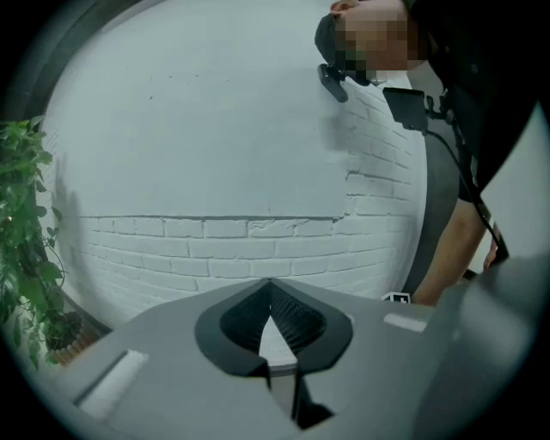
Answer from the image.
When you look at this picture and think about how far things are from the camera, which would you say is nearer, the point at (x=239, y=100) or the point at (x=371, y=131)?
the point at (x=239, y=100)

Of the point at (x=330, y=260) and the point at (x=301, y=137), which has the smaller depth?
the point at (x=301, y=137)

Looking at this photo, what's the depth of the point at (x=177, y=127), in inches? A rough figure will do. Spell it out.
ten inches

